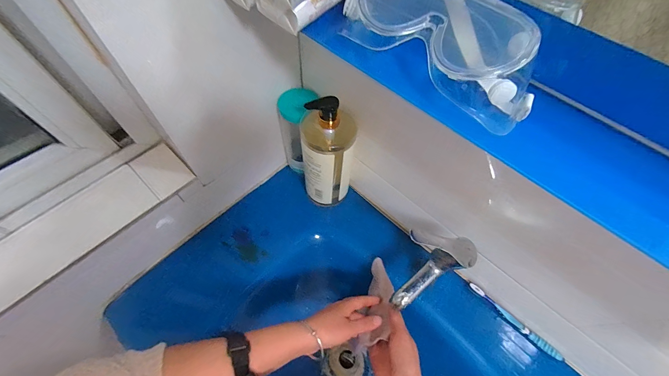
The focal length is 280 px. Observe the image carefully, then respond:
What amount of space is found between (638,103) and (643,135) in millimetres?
29

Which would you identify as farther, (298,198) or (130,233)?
(298,198)

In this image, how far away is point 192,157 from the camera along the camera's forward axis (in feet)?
1.490

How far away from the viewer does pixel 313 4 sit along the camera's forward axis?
0.904 ft

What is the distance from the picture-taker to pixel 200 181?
50.4cm

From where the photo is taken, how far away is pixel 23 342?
43.3 cm

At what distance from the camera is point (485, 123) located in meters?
0.249

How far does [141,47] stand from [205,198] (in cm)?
29.5

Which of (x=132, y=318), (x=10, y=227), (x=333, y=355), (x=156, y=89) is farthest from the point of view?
(x=333, y=355)

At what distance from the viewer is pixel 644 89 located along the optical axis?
0.234 meters

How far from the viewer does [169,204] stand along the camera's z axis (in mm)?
482

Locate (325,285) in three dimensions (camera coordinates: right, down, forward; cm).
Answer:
(-2.0, 21.0, 60.5)

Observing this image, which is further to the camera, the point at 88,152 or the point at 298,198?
the point at 298,198

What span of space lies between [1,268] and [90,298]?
0.408 ft

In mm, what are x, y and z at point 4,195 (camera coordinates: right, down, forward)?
(-470, 10, 403)

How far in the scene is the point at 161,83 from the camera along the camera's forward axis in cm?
34.9

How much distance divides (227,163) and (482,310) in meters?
0.553

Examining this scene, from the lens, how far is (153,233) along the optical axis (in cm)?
49.9

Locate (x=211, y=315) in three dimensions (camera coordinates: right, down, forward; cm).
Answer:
(-24.6, 25.6, 56.6)

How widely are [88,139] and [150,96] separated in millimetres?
192

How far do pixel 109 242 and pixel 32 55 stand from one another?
0.265 metres

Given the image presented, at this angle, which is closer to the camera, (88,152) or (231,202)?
(88,152)

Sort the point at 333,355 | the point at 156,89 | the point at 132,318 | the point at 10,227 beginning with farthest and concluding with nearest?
the point at 333,355 > the point at 132,318 > the point at 10,227 > the point at 156,89
